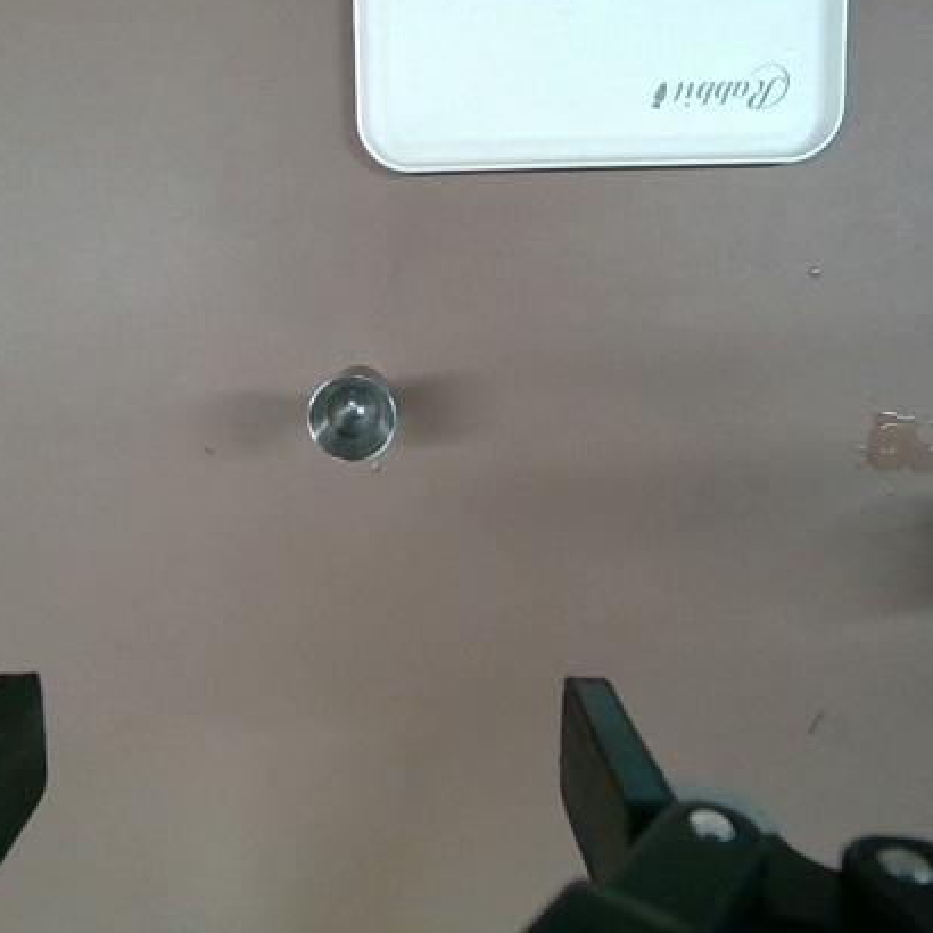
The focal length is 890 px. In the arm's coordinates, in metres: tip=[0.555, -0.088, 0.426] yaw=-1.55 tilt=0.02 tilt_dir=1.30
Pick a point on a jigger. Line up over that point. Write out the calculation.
Jigger: pixel (351, 413)
Where the gripper would land: (357, 444)
Offset right in the picture ~ -0.003 m
Offset up in the picture ~ 0.020 m
Picture right, in the arm's axes = (cos(yaw), sin(yaw)) = (cos(-1.55), sin(-1.55)) = (0.021, -1.000)
Picture up, in the arm's axes = (-sin(yaw), cos(yaw)) = (1.000, 0.021)
Move = offset right * picture right + offset up * picture up = -0.003 * (0.021, -1.000) + 0.020 * (1.000, 0.021) = (0.020, 0.003) m
Goal = tip + move = (0.555, -0.088) + (0.020, 0.003) = (0.575, -0.085) m
Distance to move = sqrt(0.020**2 + 0.003**2) = 0.02022 m
Already lined up (within 0.02 m)? 0.02022 >= 0.02, so no
